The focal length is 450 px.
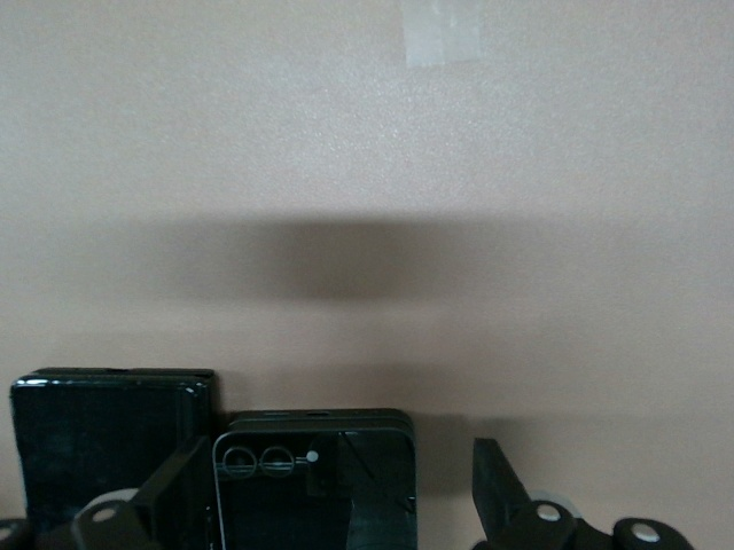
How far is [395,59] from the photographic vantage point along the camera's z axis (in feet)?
0.46

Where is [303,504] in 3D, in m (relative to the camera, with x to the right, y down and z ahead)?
(-0.024, 0.082, 0.160)

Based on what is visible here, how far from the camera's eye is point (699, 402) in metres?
0.16

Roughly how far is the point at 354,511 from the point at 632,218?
14.2cm

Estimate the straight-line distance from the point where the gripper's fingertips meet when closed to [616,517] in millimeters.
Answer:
111

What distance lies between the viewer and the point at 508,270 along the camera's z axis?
0.505ft

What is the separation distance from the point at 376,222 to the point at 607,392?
10.5 centimetres

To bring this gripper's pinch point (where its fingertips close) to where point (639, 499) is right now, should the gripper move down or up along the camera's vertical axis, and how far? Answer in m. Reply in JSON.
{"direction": "down", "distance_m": 0.023}

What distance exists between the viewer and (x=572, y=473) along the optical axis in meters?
0.17

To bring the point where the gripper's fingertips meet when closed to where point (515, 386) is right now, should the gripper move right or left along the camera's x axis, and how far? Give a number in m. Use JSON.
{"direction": "right", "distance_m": 0.063}

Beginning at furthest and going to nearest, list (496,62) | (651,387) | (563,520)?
(651,387) > (496,62) > (563,520)

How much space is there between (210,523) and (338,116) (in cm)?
15.4

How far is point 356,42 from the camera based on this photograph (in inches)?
5.49

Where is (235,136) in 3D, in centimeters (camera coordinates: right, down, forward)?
(-4.5, -4.7, 14.6)

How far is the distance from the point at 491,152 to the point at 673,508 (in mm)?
154

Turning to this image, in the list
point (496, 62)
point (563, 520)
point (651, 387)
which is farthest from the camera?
point (651, 387)

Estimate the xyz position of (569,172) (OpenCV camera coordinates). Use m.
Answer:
(0.066, -0.036, 0.147)

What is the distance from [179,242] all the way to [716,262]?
7.32 inches

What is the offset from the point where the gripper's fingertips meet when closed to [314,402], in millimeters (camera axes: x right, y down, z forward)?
(-11, -16, 2)

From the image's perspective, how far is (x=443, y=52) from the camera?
0.14 metres

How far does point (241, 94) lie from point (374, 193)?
0.175 ft

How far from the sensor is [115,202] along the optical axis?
0.15 meters

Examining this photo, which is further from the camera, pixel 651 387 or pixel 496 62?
pixel 651 387

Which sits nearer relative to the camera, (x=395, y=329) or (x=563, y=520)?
(x=563, y=520)

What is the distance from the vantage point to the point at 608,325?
6.19 inches

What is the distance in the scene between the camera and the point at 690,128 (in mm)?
143
